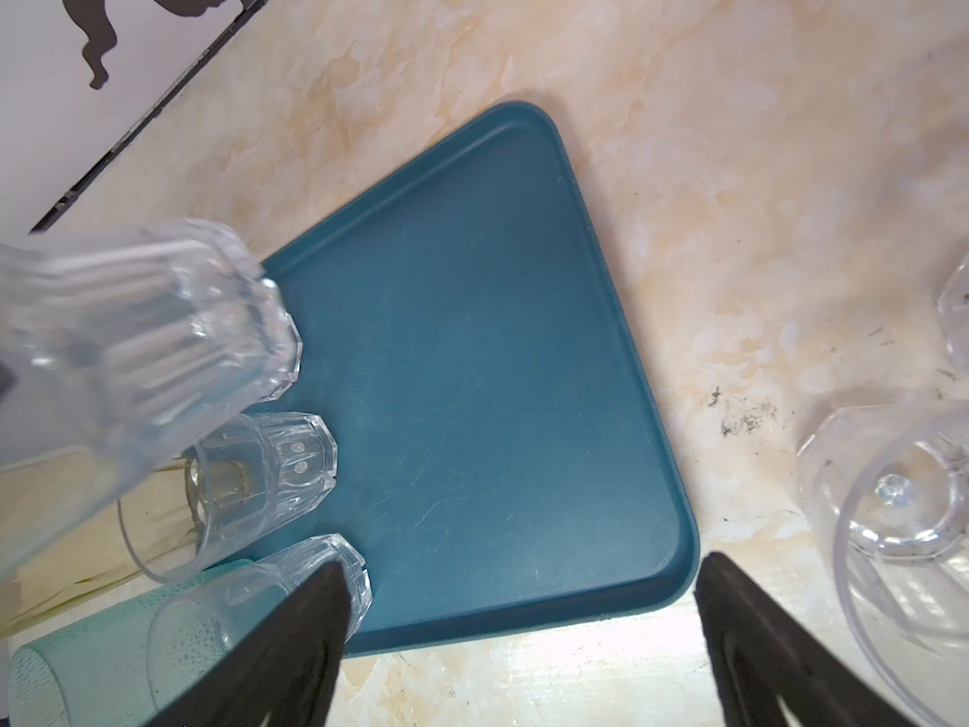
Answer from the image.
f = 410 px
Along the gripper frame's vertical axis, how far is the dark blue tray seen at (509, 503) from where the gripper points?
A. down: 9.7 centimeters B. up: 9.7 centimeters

A

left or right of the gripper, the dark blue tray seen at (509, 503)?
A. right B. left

B

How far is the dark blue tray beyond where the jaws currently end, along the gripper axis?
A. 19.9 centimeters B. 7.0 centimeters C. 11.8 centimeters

C

